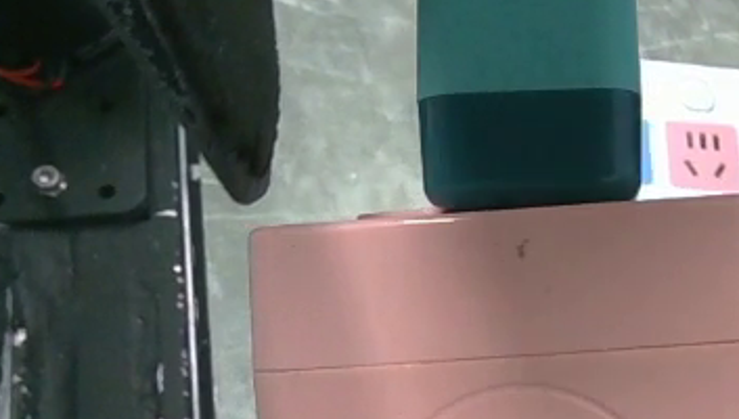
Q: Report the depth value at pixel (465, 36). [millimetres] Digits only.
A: 108
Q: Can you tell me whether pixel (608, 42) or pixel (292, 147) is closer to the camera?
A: pixel (608, 42)
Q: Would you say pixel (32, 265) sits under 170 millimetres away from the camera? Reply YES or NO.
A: NO
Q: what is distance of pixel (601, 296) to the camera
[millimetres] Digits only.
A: 94
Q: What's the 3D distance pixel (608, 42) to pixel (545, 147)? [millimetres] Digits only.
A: 14
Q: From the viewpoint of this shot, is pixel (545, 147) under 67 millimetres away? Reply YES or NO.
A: NO
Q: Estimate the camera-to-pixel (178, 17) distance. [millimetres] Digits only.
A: 110
